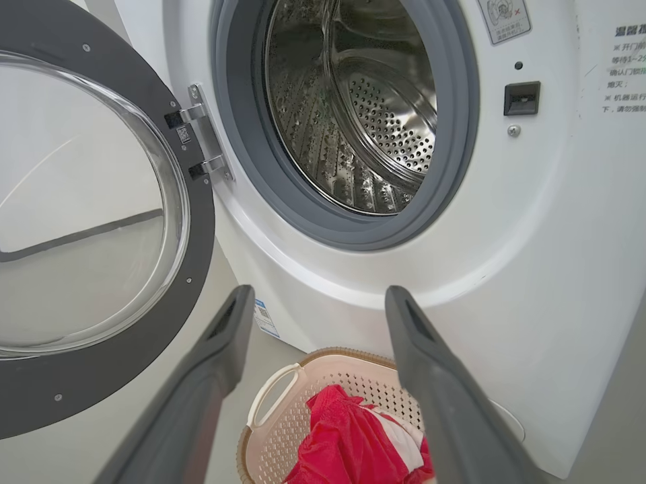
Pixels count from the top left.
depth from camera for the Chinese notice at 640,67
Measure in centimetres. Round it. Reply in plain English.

Around 16 centimetres.

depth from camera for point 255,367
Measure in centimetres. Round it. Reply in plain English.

Around 65 centimetres.

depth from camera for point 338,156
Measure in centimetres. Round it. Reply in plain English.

Around 56 centimetres.

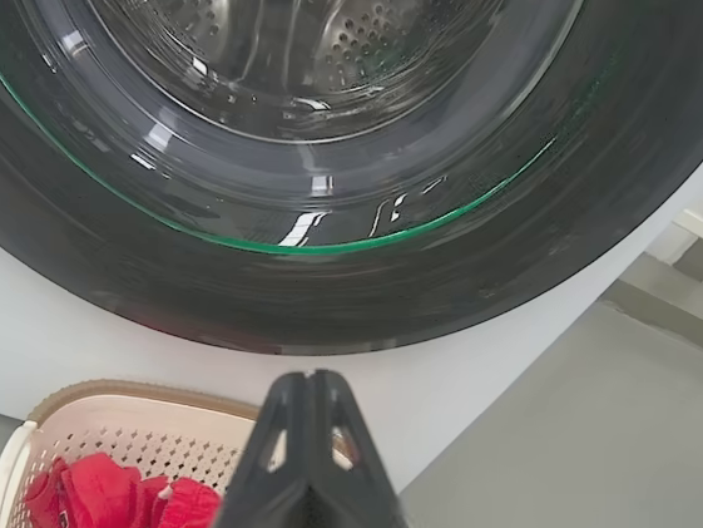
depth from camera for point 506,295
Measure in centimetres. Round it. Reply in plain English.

Around 38 centimetres.

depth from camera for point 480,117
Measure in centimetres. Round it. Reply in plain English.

Around 36 centimetres.

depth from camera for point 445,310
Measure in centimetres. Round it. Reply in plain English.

Around 39 centimetres.

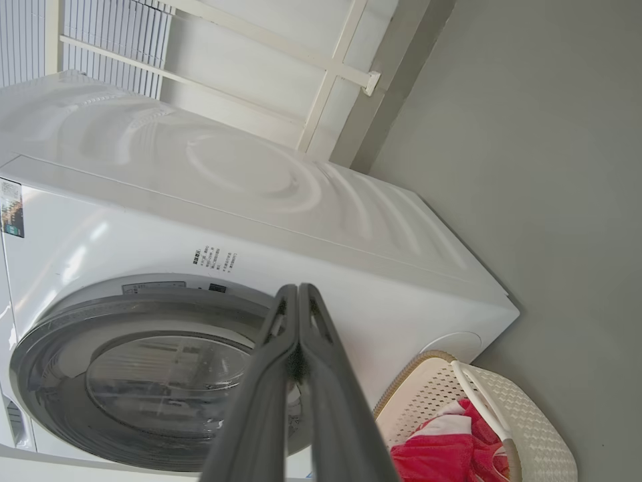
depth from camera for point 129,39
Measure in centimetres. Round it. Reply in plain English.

Around 88 centimetres.

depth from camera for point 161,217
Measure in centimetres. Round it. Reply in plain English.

Around 32 centimetres.

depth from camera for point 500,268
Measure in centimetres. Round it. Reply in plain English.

Around 55 centimetres.

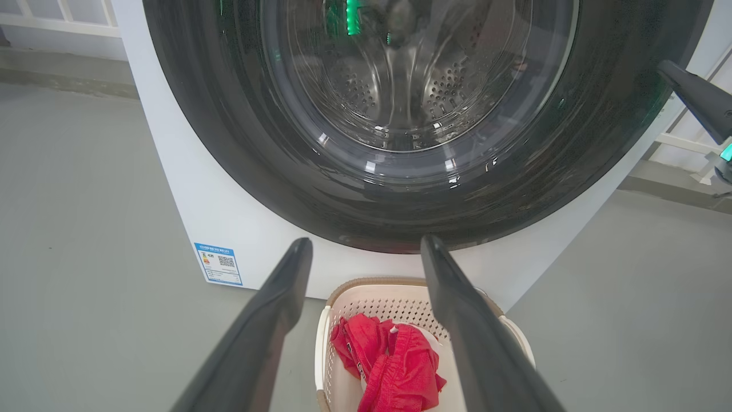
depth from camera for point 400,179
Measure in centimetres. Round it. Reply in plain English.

Around 34 centimetres.

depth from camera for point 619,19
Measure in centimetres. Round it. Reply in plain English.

Around 22 centimetres.

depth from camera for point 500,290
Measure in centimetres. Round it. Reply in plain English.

Around 43 centimetres.

